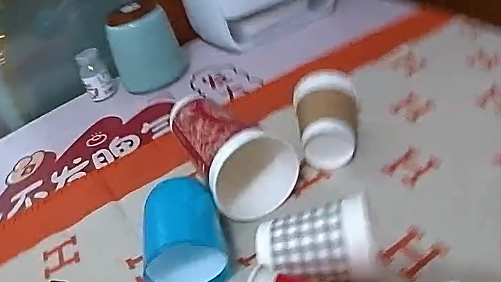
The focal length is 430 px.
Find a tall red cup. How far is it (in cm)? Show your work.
Position in the image: (235, 148)
Edge pixels: (209, 189), (247, 123)
Span in pixels = √((247 − 209)² + (189 − 123)²) = 76 px
Physical span ≈ 7.3 cm
Depth = focal length × physical span / span in pixels = 430 × 7.3 / 76 = 41.3 cm
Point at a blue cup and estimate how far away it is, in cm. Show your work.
Position in the image: (183, 235)
Edge pixels: (143, 248), (222, 226)
Span in pixels = √((222 − 143)² + (248 − 226)²) = 82 px
Physical span ≈ 7.2 cm
Depth = focal length × physical span / span in pixels = 430 × 7.2 / 82 = 37.8 cm
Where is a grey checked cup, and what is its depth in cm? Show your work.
Position in the image: (315, 242)
Edge pixels: (257, 262), (373, 237)
Span in pixels = √((373 − 257)² + (262 − 237)²) = 119 px
Physical span ≈ 9.2 cm
Depth = focal length × physical span / span in pixels = 430 × 9.2 / 119 = 33.2 cm
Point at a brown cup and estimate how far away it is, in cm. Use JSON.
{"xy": [325, 117], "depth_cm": 44.3}
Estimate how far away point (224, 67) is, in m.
0.726
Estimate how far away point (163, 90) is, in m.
0.709
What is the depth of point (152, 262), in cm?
34.4
